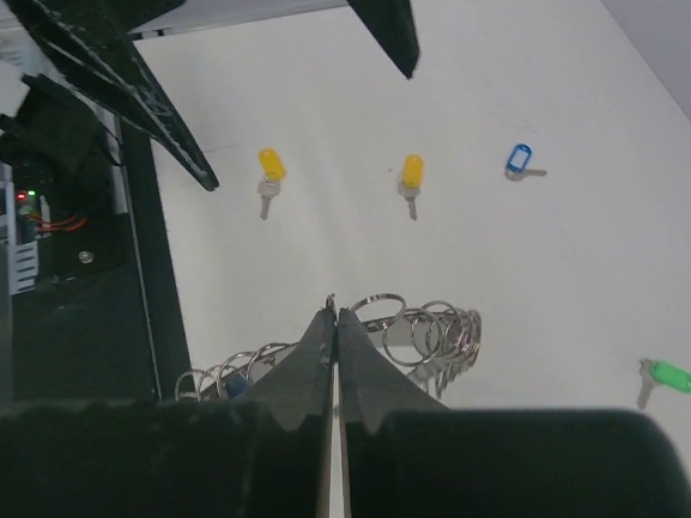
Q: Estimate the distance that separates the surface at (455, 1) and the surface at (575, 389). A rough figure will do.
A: 58 cm
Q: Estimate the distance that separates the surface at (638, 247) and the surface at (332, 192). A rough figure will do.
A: 37 cm
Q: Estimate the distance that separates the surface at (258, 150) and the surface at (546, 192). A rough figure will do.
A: 36 cm
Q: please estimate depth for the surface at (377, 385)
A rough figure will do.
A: 9 cm
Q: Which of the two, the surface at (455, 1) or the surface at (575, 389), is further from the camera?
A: the surface at (455, 1)
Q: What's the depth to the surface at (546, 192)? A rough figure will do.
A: 58 cm
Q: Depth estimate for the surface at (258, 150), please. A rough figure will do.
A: 57 cm
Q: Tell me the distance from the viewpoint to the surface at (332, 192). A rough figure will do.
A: 56 cm
